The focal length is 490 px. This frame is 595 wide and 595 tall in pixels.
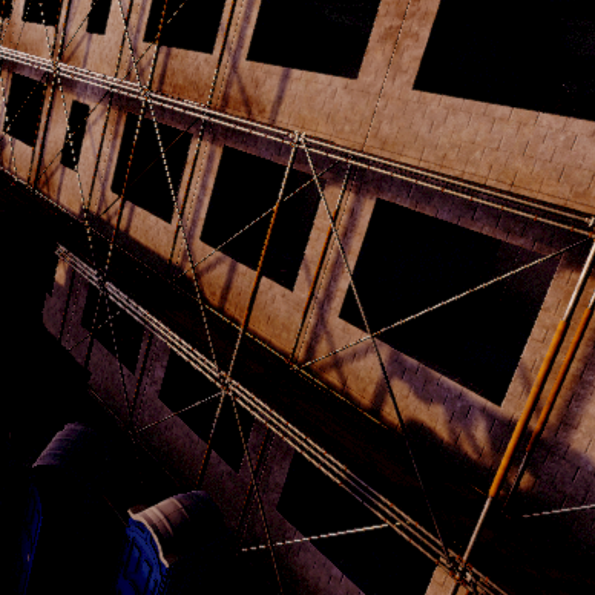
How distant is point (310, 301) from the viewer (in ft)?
28.8

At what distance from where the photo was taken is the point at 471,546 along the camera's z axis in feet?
18.8

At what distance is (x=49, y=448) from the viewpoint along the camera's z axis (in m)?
8.41

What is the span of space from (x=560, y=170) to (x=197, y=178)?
291 inches

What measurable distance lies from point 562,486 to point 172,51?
1146 cm

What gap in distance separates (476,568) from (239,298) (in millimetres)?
6184

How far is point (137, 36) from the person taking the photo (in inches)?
474

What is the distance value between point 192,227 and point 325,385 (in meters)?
4.83

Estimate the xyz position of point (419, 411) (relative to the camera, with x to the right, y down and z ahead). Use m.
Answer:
(1.88, 1.71, 7.89)

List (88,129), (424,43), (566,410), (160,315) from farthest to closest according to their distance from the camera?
(88,129), (160,315), (424,43), (566,410)

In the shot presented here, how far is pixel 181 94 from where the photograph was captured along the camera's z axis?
11034 mm

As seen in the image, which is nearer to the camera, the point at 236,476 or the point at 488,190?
the point at 488,190

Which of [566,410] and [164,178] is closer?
[566,410]

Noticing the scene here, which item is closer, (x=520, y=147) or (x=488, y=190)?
(x=488, y=190)

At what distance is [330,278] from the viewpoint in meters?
8.75

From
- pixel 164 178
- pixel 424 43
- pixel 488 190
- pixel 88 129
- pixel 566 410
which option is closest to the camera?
pixel 488 190

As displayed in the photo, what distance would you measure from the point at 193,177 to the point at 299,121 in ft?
10.4

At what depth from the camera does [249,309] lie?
299 inches

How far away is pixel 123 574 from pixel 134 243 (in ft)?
23.9

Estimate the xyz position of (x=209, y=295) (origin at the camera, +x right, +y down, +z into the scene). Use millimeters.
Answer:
(-1932, -116, 10796)

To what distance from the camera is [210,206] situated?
35.2ft

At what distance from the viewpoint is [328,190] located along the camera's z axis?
864 cm

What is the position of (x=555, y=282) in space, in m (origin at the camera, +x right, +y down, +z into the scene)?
(3.41, -0.23, 6.51)
